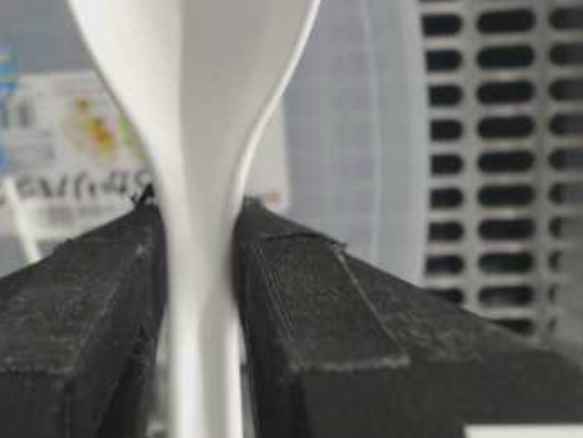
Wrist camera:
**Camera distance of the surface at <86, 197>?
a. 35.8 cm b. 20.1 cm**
a

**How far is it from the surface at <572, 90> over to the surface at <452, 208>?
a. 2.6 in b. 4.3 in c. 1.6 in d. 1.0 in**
a

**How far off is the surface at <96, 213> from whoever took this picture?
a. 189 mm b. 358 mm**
b

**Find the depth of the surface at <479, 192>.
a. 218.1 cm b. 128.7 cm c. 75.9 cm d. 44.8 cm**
d

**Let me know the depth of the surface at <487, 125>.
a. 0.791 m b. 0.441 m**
b

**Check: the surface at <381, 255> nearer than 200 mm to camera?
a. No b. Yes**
a

